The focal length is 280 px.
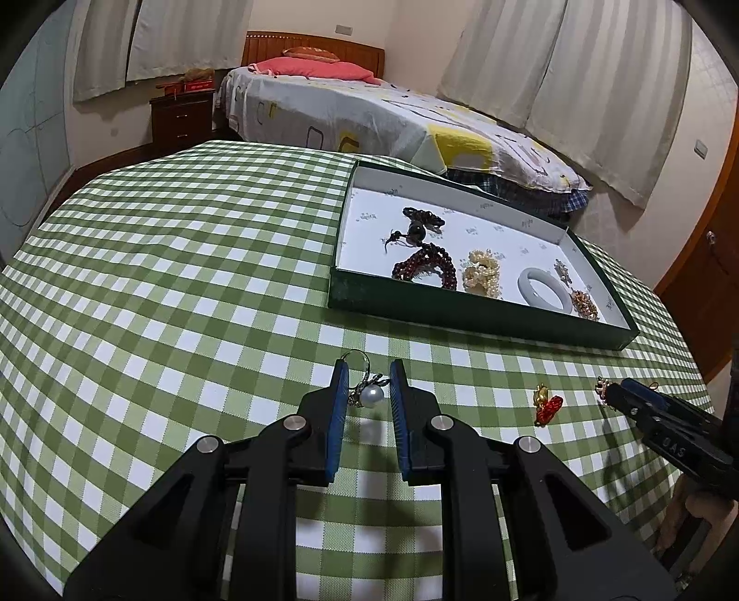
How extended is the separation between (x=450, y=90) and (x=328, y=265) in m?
2.234

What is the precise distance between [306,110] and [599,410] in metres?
0.976

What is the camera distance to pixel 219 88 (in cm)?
152.8

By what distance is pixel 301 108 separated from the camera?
0.758 m

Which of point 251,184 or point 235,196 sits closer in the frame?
point 235,196

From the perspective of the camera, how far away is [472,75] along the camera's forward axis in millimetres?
1482

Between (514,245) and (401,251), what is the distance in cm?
17.1

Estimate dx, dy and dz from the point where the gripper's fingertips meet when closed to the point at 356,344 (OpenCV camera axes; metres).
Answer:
(-0.008, -0.006, 0.044)

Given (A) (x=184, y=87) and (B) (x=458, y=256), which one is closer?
(B) (x=458, y=256)

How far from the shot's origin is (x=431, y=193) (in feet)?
1.105

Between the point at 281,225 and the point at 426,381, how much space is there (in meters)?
0.184

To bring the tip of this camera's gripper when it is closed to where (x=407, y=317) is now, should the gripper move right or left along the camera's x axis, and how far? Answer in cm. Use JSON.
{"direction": "right", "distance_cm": 2.6}

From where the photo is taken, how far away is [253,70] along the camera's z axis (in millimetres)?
1398

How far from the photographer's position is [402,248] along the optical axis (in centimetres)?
25.9

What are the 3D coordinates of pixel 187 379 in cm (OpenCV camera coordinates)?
(-10.2, 4.5, 13.0)

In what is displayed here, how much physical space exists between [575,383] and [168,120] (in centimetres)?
223.3

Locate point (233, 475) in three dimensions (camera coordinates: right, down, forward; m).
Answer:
(-0.037, 0.049, 0.061)

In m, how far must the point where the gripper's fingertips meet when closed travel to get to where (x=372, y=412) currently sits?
0.031

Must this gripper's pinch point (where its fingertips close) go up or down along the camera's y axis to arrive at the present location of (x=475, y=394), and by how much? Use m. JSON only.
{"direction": "down", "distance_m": 0.026}

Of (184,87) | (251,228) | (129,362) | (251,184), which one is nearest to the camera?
(129,362)

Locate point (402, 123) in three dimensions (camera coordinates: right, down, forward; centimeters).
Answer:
(6.7, -35.8, 50.3)

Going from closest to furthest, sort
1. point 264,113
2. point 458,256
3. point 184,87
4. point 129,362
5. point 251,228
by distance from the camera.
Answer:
point 129,362 < point 251,228 < point 458,256 < point 264,113 < point 184,87

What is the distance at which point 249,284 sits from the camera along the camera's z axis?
0.623 ft

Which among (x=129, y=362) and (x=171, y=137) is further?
(x=171, y=137)

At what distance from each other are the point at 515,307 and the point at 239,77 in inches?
79.96

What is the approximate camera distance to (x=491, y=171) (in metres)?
0.614

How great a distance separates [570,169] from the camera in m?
1.165
